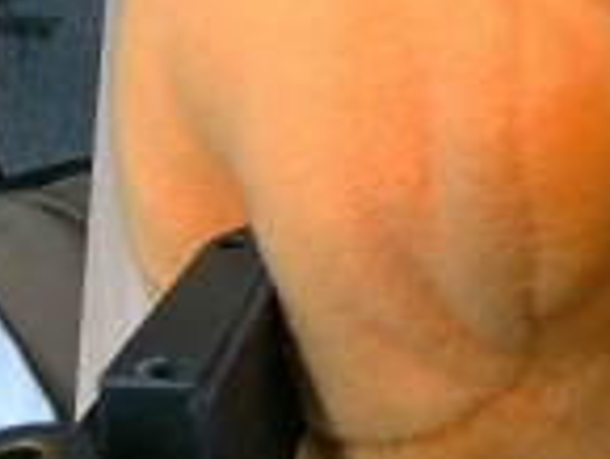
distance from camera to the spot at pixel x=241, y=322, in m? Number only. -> 0.080
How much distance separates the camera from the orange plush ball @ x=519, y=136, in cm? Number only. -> 6.8
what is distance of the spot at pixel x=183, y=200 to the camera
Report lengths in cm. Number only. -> 10.0
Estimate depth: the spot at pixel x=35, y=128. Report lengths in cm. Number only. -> 128.5
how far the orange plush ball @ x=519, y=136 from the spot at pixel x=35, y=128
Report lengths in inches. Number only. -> 50.2
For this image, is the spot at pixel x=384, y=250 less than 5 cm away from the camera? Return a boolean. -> false
